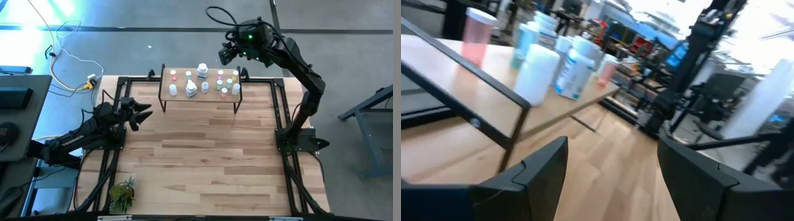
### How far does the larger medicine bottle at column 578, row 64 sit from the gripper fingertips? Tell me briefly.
That's about 185 millimeters.

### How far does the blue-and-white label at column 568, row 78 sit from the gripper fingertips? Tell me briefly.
That's about 188 millimeters.

